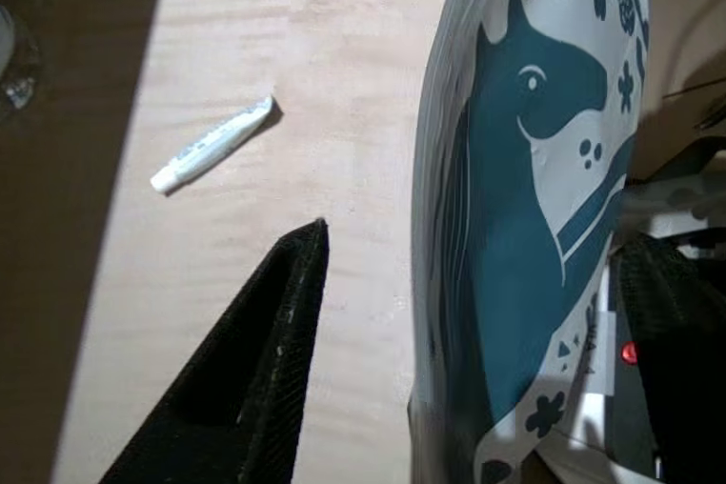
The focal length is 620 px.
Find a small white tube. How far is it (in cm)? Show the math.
Location: (211, 146)
Opposite edges: (154, 189), (276, 102)
Apparent span = √((276 - 154)² + (189 - 102)²) = 150 px
True span ≈ 7.3 cm
Distance from the camera = focal length × true span / apparent span = 620 × 7.3 / 150 = 30.2 cm
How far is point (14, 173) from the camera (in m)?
0.326
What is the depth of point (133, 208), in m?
0.310
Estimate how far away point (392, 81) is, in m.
0.306
